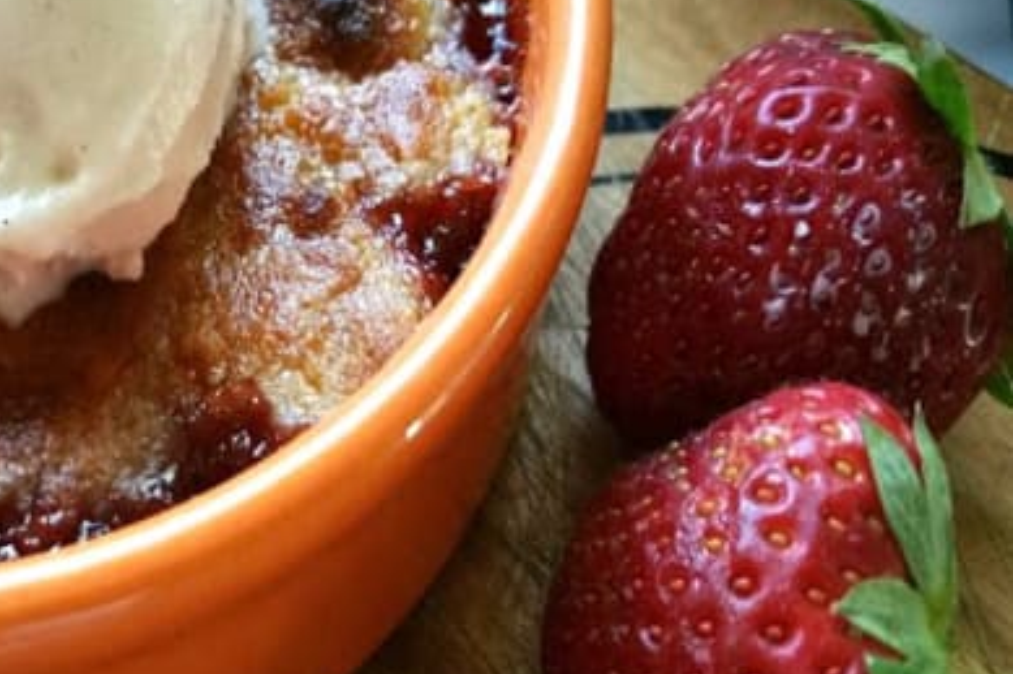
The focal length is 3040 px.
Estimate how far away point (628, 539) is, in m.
0.242
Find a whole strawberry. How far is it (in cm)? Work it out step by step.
Location: (808, 240)
Edges: (595, 370), (975, 141)
Size in the image = √((975 − 595)² + (370 − 141)²) = 444 px
Actual size ≈ 3.6 cm
Distance from the camera = focal length × actual size / size in the image = 3040 × 3.6 / 444 = 24.6 cm
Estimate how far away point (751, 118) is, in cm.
25.3
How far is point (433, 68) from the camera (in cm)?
26.4
